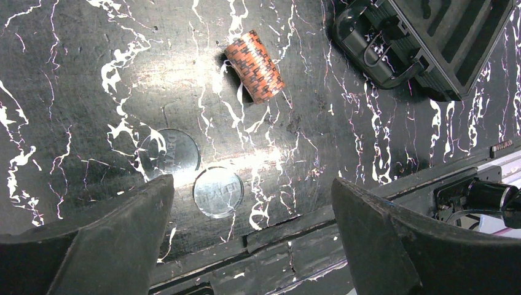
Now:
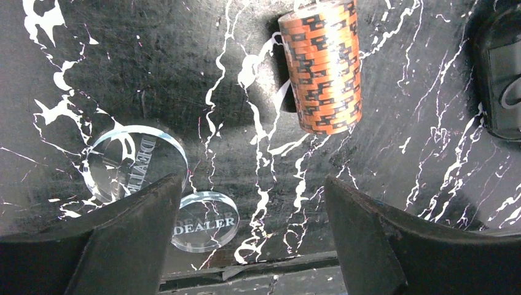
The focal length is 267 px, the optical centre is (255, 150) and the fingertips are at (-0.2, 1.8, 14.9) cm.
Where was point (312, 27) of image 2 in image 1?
[238, 44]
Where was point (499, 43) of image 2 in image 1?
[345, 35]
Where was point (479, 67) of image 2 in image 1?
[346, 51]
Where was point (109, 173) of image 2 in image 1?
[152, 163]
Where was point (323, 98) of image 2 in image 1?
[258, 77]
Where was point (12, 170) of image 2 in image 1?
[96, 174]
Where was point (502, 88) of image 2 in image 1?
[362, 57]
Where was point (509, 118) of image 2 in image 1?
[380, 73]
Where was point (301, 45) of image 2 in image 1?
[237, 55]
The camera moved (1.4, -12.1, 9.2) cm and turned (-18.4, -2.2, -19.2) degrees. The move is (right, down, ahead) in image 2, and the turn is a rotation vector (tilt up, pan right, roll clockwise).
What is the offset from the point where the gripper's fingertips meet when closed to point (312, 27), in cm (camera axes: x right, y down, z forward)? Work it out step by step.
Match in image 1: (238, 44)
Lens distortion: small
With the camera's turn undone = (238, 44) rotated by (18.4, 2.2, 19.2) degrees = (306, -71)
Parallax in y = -71 − 27 = -98 px
Pixels from centre = -71 − 150 = -221 px
Depth = (focal length × move down − pixels from centre × move ahead) / parallax = (267 × (-12.1) − (-221) × 9.2) / (-98) = (-3230.7 − (-2033.2)) / (-98) = -1197.5 / (-98) = 12.2 cm
Right of the camera = (x − centre x) × depth / focal length = (312 − 255) × 12.2 / 267 = 2.6 cm
Down from the camera = (y − centre y) × depth / focal length = (27 − 150) × 12.2 / 267 = -5.6 cm
From the fingertips = (right, down, depth) − fingertips = (2.6, -5.6, 12.2) − (-0.2, 1.8, 14.9) = (2.8, -7.4, -2.7) cm
Would closing now pinch that exact spot? no
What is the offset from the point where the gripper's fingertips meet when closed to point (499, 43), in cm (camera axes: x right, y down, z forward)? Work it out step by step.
Match in image 1: (345, 35)
Lens distortion: small
With the camera's turn undone = (345, 35) rotated by (18.4, 2.2, 19.2) degrees = (433, -39)
Parallax in y = -39 − 43 = -82 px
Pixels from centre = -39 − 150 = -189 px
Depth = (focal length × move down − pixels from centre × move ahead) / parallax = (267 × (-12.1) − (-189) × 9.2) / (-82) = (-3230.7 − (-1738.8)) / (-82) = -1491.9 / (-82) = 18.2 cm
Right of the camera ≈ 16.9 cm
Down from the camera ≈ -7.4 cm
From the fingertips = (right, down, depth) − fingertips = (16.9, -7.4, 18.2) − (-0.2, 1.8, 14.9) = (17.1, -9.2, 3.3) cm
Would closing now pinch that exact spot? no
